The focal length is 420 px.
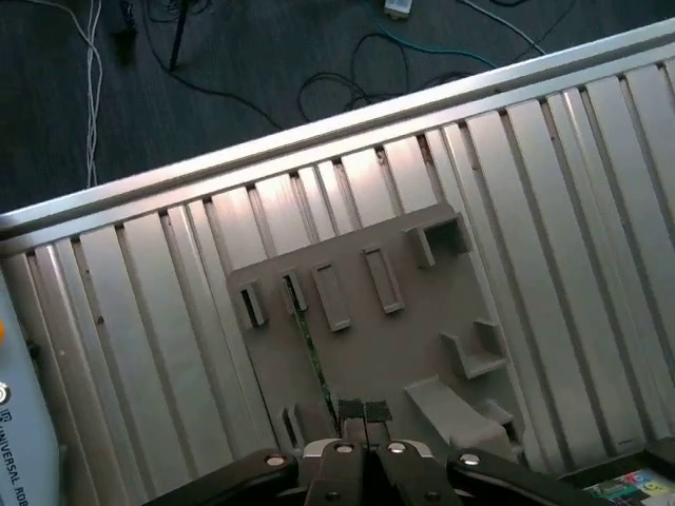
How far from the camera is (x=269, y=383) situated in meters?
0.36

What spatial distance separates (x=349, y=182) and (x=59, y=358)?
0.966 ft

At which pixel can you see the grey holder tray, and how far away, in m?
(423, 315), 0.362 m

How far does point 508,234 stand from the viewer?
0.38m

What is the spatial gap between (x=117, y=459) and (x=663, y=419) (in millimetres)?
485

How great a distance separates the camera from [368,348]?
14.13 inches

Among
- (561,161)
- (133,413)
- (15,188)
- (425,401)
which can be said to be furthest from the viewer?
(15,188)

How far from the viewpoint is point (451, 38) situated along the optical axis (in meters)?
1.25

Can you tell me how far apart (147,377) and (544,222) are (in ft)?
1.24

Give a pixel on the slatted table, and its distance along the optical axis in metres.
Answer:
(548, 212), 0.377 metres

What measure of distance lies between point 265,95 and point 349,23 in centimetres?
33.2

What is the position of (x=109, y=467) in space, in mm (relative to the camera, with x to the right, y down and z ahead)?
(-194, 179, 354)

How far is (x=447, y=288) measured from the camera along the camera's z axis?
36.4 cm

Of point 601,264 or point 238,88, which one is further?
point 238,88

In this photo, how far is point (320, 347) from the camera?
358 mm

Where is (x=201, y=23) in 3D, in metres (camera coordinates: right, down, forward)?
(-0.393, -0.692, 1.215)

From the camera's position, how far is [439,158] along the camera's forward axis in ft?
1.23

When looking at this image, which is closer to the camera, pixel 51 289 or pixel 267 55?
pixel 51 289

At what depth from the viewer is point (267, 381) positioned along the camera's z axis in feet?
1.17
